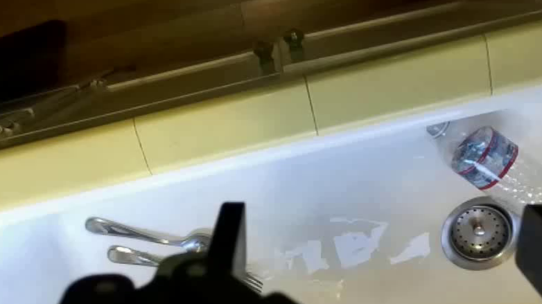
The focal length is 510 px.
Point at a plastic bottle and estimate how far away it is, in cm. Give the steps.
Location: (484, 158)
Edges: (479, 188), (513, 142)
Apparent size = √((513 - 479)² + (188 - 142)²) = 57 px
Physical size ≈ 6.9 cm
Distance from the camera = focal length · physical size / apparent size = 510 · 6.9 / 57 = 61.7 cm
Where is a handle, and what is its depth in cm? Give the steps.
Location: (100, 225)
Edges: (85, 223), (177, 241)
Apparent size = √((177 - 85)² + (241 - 223)²) = 94 px
Physical size ≈ 12.2 cm
Distance from the camera = focal length · physical size / apparent size = 510 · 12.2 / 94 = 66.2 cm
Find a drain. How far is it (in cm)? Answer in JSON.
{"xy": [482, 227], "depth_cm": 70.5}
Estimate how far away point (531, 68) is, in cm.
44.4
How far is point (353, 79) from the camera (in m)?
0.443
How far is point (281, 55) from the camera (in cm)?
57.7
